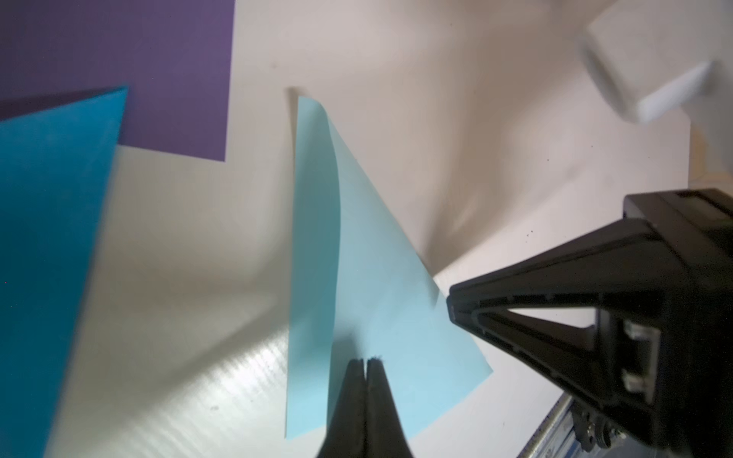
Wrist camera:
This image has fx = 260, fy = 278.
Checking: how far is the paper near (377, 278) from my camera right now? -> Close to 13.2 centimeters.
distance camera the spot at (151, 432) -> Around 9.7 centimeters.
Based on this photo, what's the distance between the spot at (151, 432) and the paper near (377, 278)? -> approx 10.6 centimeters
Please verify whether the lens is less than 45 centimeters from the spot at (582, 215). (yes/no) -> yes
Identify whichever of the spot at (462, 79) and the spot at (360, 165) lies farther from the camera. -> The farther one is the spot at (462, 79).
